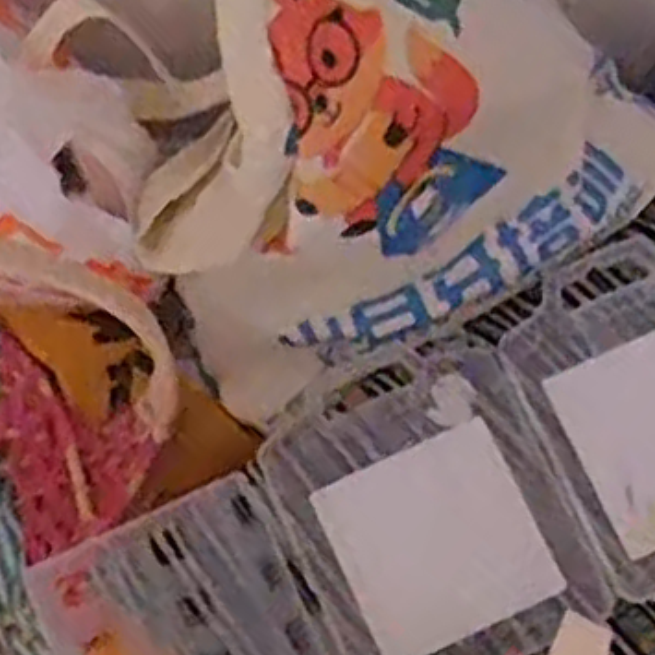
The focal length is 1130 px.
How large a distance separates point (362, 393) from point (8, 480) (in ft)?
0.850

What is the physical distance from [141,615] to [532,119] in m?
0.367

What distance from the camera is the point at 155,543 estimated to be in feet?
2.182

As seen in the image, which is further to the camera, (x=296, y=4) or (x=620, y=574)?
(x=620, y=574)

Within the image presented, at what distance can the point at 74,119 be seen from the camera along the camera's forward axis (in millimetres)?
678

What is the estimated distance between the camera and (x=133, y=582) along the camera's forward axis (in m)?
0.661

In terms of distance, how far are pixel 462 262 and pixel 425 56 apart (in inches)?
4.96

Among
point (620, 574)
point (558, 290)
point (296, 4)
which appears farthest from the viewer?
point (558, 290)

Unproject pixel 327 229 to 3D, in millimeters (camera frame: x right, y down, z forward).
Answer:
(0, -56, 671)

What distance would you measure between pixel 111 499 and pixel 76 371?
0.093 meters

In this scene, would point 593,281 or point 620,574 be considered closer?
point 620,574

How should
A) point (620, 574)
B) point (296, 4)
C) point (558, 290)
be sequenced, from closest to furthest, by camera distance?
point (296, 4) < point (620, 574) < point (558, 290)

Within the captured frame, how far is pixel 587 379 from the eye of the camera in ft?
2.234

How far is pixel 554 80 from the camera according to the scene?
69.4 cm

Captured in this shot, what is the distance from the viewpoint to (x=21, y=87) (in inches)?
25.21

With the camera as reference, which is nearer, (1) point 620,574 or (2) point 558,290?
(1) point 620,574

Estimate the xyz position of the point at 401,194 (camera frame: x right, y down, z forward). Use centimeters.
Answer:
(4.1, -7.2, 63.6)

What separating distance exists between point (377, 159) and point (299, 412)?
159 millimetres

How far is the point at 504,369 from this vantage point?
676mm

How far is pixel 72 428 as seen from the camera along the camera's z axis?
0.745 metres

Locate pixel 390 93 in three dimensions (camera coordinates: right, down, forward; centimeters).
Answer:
(3.3, -12.0, 60.4)

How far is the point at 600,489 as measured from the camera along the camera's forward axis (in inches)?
25.86

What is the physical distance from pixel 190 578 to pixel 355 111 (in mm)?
281
